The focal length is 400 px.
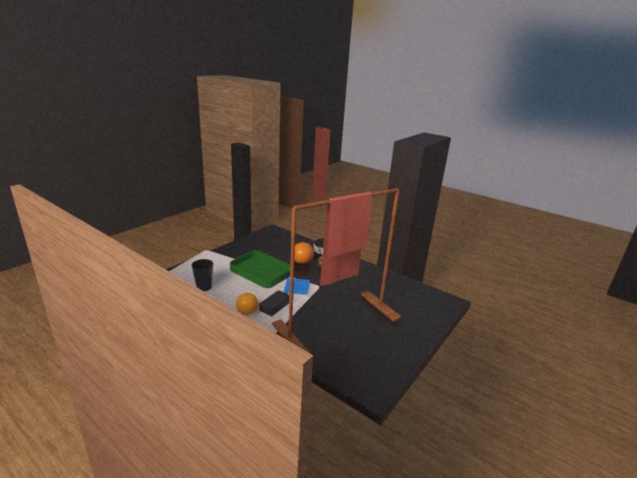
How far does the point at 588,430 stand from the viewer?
2.034 meters

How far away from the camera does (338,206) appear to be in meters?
1.007

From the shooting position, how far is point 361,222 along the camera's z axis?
1073 mm

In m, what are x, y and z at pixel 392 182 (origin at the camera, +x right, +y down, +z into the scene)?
(0.418, -0.323, 2.293)

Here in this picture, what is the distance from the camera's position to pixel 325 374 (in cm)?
101.1

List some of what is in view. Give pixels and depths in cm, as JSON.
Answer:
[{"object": "tile", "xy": [298, 286], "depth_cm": 134.4}, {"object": "tray", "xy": [260, 268], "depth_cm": 144.5}, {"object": "cup", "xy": [204, 274], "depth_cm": 126.6}, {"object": "box", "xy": [274, 303], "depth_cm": 121.9}]

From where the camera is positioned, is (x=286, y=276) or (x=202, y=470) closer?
(x=202, y=470)

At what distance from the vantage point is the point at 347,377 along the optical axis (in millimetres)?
1006

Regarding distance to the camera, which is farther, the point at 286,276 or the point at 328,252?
the point at 286,276

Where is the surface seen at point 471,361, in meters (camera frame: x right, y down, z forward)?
(0.925, 0.738, 2.441)

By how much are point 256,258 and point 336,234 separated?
553 millimetres

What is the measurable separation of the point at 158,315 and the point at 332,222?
477mm

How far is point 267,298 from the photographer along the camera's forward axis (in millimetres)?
1239

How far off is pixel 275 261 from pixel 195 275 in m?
0.305

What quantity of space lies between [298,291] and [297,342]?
0.812 ft

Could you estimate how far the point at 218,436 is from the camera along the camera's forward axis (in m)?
0.711

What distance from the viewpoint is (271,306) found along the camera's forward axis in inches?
47.39

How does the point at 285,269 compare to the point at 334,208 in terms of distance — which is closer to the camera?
the point at 334,208
